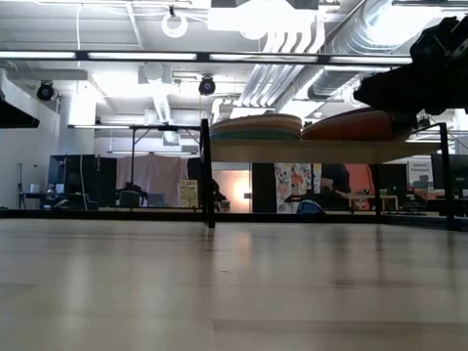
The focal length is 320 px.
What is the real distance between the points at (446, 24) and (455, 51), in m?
0.07
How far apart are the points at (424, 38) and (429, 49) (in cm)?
6.2
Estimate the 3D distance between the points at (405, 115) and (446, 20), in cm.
12.0
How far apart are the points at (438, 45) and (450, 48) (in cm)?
1.5
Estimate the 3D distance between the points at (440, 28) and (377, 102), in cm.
11.1
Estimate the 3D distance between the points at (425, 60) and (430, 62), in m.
0.01
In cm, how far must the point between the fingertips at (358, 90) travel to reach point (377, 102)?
3.2
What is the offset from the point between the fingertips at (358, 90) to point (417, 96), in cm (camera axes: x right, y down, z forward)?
5.2, 1.7, -3.7
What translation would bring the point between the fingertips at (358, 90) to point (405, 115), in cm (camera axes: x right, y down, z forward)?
6.5, 3.3, 0.2
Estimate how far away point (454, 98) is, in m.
0.38
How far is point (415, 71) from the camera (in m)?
0.39
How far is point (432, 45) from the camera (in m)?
0.41
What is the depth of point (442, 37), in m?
0.40
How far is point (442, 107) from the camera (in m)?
0.40
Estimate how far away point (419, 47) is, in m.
0.43
